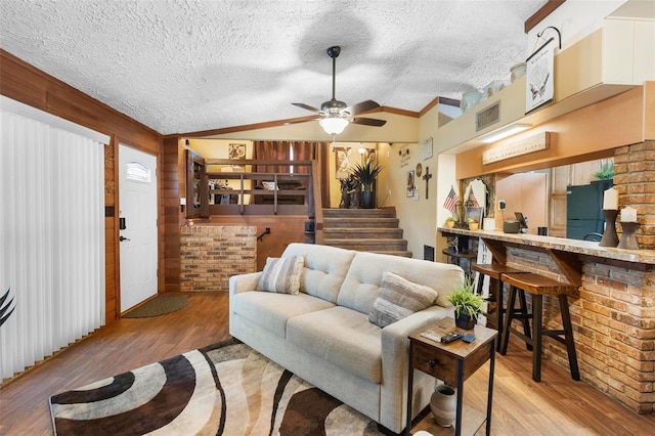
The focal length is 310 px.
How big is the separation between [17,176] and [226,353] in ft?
6.97

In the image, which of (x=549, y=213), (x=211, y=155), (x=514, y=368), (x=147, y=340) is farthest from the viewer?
(x=211, y=155)

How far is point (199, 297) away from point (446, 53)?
4367 millimetres

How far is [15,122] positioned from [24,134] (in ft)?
0.35

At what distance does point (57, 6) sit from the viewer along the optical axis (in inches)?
73.1

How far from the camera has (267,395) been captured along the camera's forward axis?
2.13m

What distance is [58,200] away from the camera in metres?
2.77

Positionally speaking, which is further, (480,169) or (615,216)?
(480,169)

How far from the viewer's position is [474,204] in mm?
4023

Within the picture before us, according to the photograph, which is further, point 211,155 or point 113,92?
point 211,155

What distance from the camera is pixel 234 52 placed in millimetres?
2691

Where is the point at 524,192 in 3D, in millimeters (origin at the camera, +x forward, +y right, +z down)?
(3855, 2432, -310)

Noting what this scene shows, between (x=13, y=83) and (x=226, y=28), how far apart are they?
1628 millimetres

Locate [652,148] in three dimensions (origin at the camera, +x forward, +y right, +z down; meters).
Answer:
(1.93, 2.01, -0.43)

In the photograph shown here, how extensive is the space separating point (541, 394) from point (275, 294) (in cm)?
216

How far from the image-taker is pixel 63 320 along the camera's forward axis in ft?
9.36

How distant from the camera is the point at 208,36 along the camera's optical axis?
240 centimetres

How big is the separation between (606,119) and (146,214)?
4.92m

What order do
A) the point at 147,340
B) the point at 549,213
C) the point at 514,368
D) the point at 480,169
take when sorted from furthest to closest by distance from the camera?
the point at 549,213
the point at 480,169
the point at 147,340
the point at 514,368

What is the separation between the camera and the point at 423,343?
5.28 ft

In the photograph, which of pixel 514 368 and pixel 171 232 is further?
pixel 171 232

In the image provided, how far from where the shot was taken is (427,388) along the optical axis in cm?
193

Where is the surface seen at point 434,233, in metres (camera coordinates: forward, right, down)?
(4.49, 1.54, 0.23)
